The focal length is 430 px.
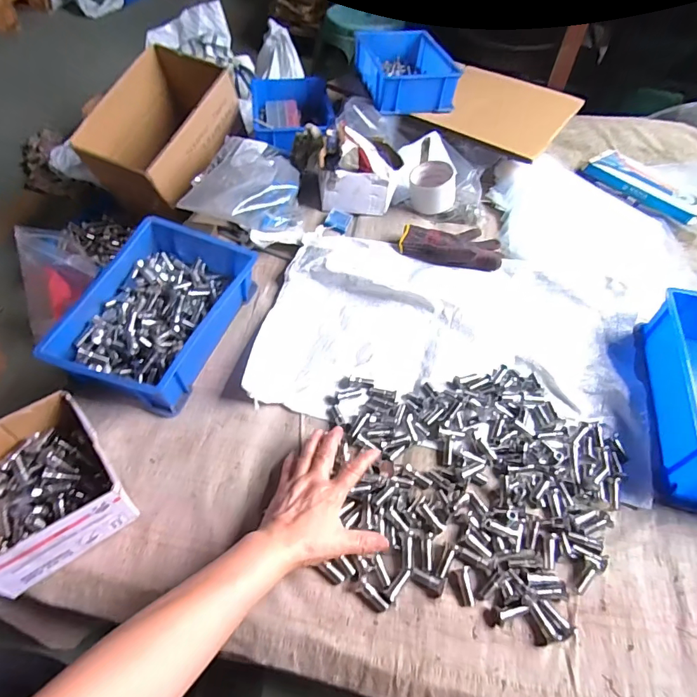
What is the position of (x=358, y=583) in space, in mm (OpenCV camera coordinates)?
(10, 241, 445)

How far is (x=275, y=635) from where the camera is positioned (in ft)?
1.362

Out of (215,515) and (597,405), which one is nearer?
(215,515)

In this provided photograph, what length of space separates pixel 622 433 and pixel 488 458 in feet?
0.630

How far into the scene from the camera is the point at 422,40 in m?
1.019

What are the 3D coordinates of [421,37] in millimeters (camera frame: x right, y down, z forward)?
(172, -728, 1016)

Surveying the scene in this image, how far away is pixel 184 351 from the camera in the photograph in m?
0.530

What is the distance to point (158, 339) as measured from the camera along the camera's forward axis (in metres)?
0.566

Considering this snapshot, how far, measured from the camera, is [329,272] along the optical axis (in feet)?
2.277

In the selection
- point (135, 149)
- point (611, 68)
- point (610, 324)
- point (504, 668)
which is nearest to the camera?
point (504, 668)

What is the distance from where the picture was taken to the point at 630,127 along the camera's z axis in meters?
1.101

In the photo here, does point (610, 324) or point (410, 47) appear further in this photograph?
point (410, 47)

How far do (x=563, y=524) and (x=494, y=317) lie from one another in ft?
1.018

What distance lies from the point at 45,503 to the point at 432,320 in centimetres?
53.4

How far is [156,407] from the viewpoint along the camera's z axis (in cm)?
55.0

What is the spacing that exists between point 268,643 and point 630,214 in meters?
0.961

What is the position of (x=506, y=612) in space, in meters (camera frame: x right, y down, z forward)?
(0.156, 0.261, 0.429)

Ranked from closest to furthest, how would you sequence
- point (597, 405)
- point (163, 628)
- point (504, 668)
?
point (163, 628), point (504, 668), point (597, 405)

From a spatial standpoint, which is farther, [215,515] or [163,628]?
[215,515]

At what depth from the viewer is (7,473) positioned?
0.459 metres

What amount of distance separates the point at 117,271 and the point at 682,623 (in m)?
0.776

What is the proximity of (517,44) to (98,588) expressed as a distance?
1.841 meters

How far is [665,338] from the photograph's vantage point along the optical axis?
0.600 m
